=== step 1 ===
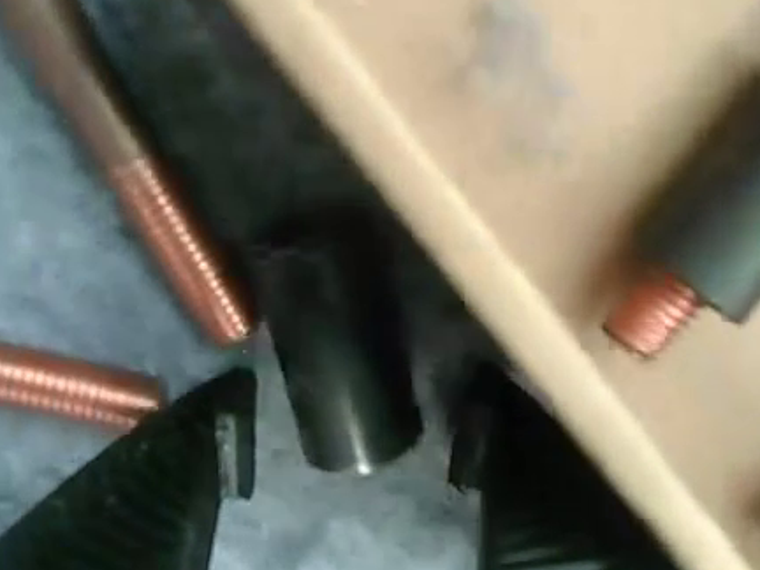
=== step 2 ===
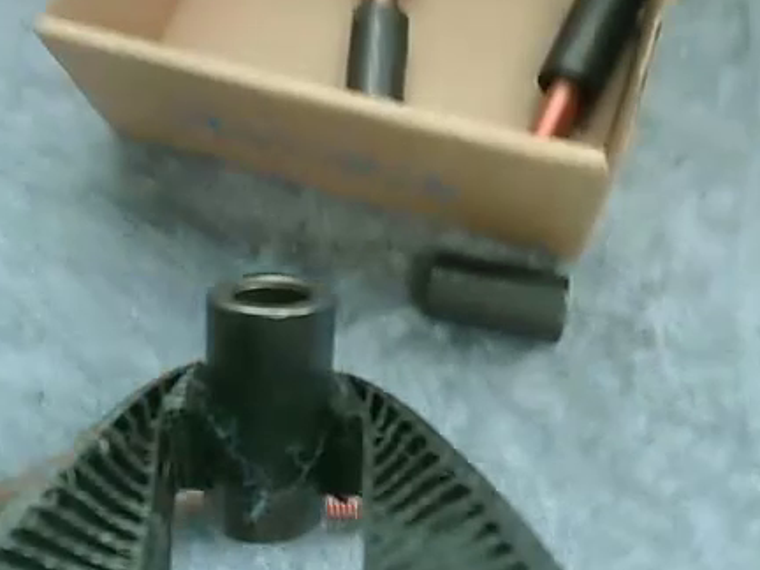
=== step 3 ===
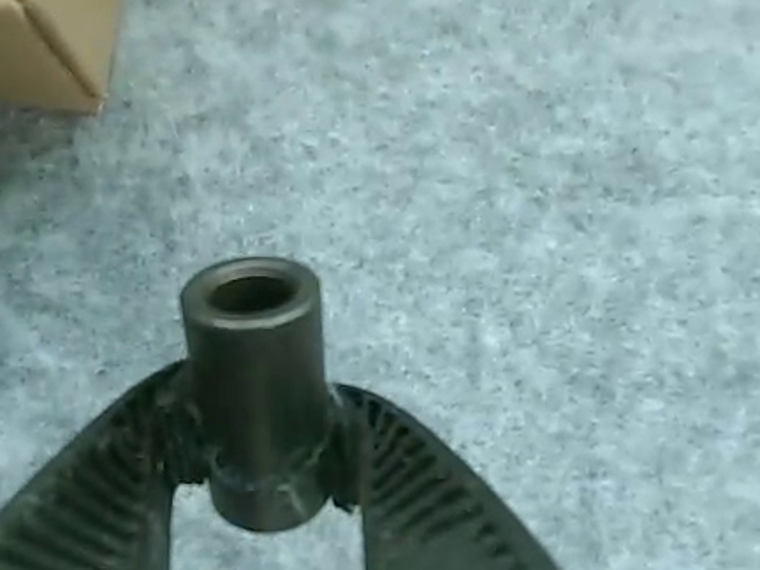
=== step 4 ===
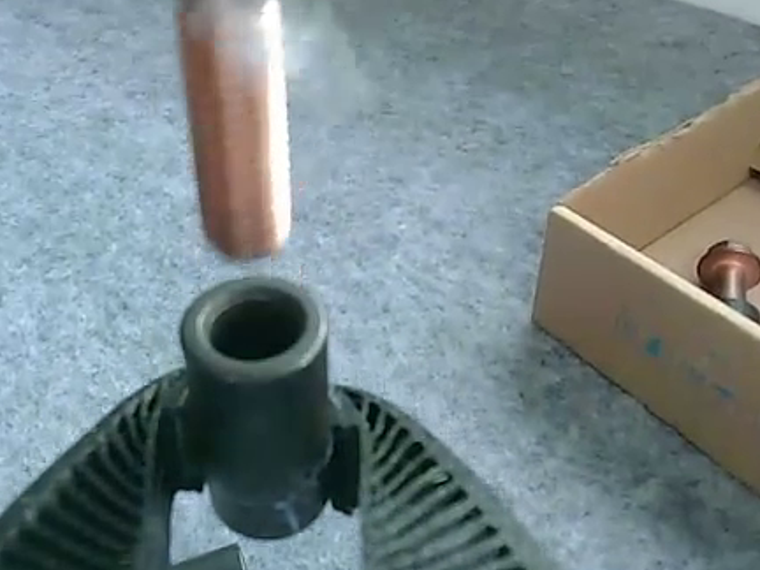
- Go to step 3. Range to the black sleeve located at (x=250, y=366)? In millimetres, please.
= 101
